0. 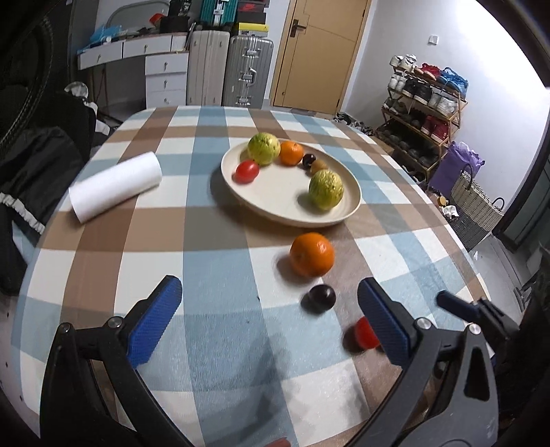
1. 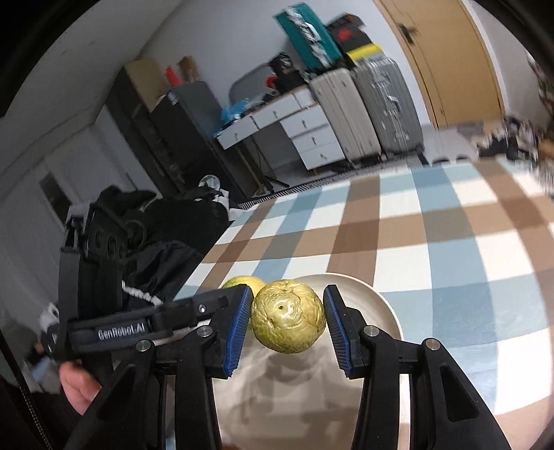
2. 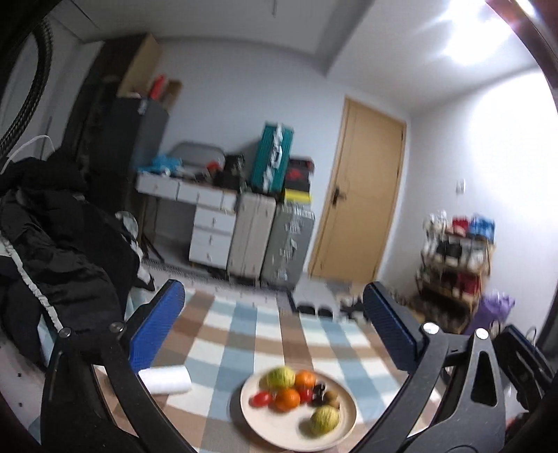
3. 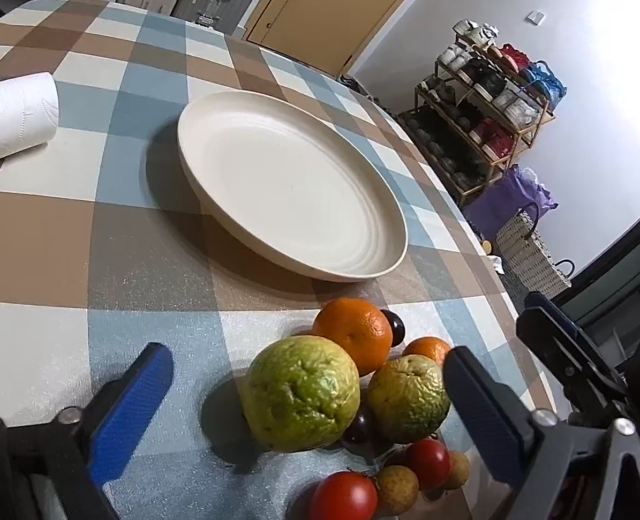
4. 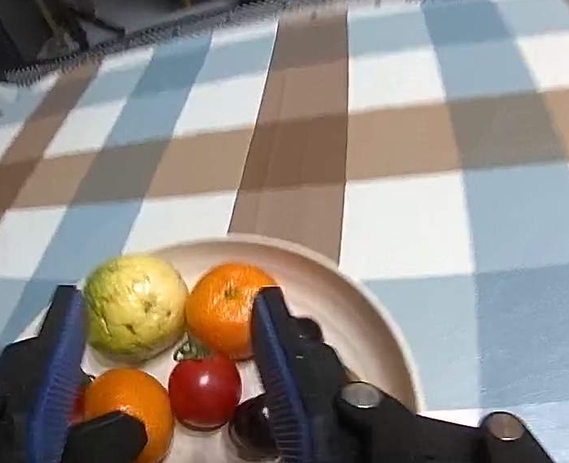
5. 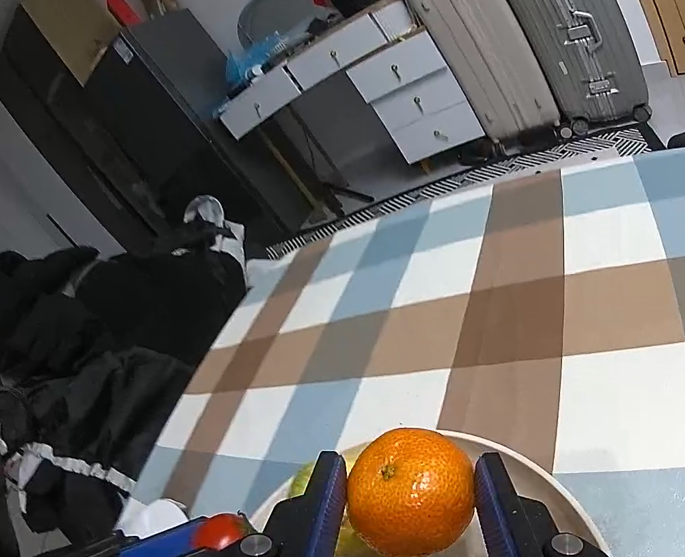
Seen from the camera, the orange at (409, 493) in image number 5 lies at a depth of 105 mm.
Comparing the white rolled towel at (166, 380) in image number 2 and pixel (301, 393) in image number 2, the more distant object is pixel (301, 393) in image number 2.
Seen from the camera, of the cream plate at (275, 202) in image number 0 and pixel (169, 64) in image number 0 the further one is pixel (169, 64) in image number 0.
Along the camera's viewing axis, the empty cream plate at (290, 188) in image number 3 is 286 mm out.
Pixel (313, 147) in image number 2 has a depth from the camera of 2384 mm.
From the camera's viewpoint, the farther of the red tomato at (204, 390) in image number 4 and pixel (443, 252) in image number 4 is pixel (443, 252) in image number 4.
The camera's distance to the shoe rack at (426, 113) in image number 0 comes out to 1309 mm.
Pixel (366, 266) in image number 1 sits 254 mm from the camera.
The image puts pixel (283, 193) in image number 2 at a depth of 2075 mm.
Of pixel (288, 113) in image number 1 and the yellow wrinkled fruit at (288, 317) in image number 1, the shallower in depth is the yellow wrinkled fruit at (288, 317) in image number 1.
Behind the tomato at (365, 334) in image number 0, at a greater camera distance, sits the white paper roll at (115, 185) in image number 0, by 59 mm.
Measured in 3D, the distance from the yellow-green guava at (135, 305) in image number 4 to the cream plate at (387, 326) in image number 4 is 108 mm.
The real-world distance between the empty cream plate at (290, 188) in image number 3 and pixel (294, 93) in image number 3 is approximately 248 mm.
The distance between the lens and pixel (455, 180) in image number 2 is 1698 mm.
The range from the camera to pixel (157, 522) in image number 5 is 255 mm.
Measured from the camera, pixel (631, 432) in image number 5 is 142 mm away.
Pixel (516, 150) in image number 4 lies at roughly 270 mm from the camera.
